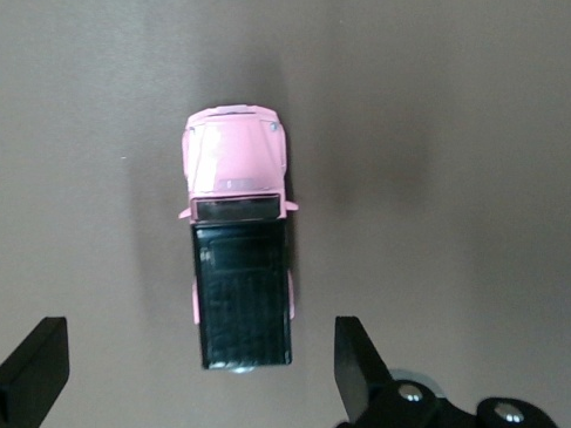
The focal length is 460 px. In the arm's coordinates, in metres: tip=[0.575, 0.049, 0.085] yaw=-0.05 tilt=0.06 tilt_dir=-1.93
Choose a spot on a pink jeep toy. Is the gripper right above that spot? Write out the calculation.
Pink jeep toy: at (233, 143)
Where the gripper would land: (209, 281)
Gap right in the picture ≈ 0.011 m
Gap up in the picture ≈ 0.059 m
Picture right, in the arm's axes = (cos(yaw), sin(yaw)) = (cos(-0.05), sin(-0.05)) = (0.999, -0.050)
Picture up, in the arm's axes = (-sin(yaw), cos(yaw)) = (0.050, 0.999)
Move = gap right × picture right + gap up × picture up = 0.011 × (0.999, -0.050) + 0.059 × (0.050, 0.999) = (0.014, 0.058) m
Target = tip + move = (0.575, 0.049) + (0.014, 0.058) = (0.589, 0.107) m
Distance to move = √(0.014² + 0.058²) = 0.060 m
Lined up (within 0.02 m)? 0.060 ≥ 0.02, so no
